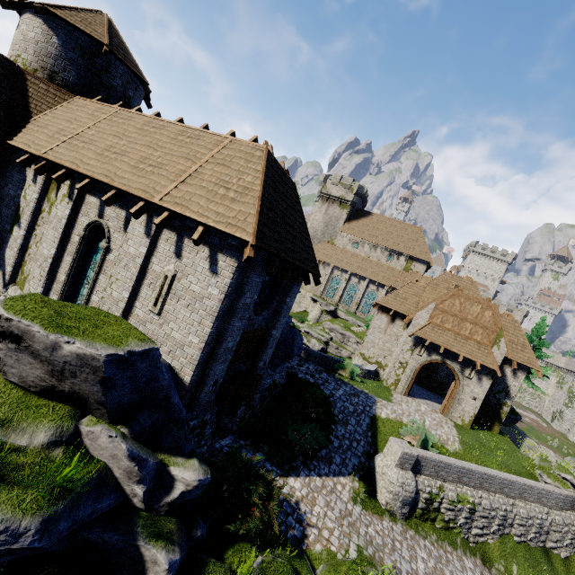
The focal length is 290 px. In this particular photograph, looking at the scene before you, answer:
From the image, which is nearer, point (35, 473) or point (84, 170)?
point (35, 473)

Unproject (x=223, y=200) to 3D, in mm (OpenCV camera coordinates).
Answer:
(-1821, -2457, 8148)

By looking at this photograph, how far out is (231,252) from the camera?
798 centimetres

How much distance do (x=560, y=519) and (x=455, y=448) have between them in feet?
22.8

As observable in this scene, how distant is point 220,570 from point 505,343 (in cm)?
2220

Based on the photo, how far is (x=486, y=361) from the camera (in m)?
20.3

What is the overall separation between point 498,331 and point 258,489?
67.3 feet

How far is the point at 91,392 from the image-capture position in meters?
5.57

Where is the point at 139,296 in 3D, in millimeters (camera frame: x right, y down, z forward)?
(-4619, 267, 8984)

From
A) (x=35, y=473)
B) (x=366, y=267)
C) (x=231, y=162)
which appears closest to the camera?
(x=35, y=473)

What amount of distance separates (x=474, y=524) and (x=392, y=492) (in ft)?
19.0

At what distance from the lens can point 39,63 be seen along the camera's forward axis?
42.1 feet

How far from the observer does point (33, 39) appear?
1271 cm

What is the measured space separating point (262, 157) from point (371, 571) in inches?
519

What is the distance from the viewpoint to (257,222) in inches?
296

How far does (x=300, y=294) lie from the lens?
47.5 meters

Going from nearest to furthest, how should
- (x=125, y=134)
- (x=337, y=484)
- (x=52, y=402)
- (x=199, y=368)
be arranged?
1. (x=52, y=402)
2. (x=199, y=368)
3. (x=125, y=134)
4. (x=337, y=484)

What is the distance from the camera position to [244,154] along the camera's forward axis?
31.0ft

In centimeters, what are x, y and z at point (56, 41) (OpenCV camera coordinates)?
(-1029, -1093, 1279)

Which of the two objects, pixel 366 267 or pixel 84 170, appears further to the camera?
pixel 366 267

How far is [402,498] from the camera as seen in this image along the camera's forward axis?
12.9m

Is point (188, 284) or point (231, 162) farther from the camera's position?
point (231, 162)

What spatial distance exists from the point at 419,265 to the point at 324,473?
39.4 metres
